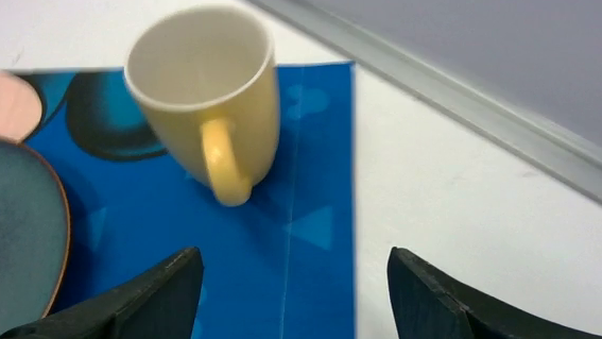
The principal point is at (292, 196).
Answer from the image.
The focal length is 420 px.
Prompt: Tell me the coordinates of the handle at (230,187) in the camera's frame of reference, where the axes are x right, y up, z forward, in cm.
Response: [-3.1, 0.5, 20.8]

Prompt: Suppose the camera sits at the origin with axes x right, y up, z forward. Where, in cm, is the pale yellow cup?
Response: [-5.6, 7.3, 25.7]

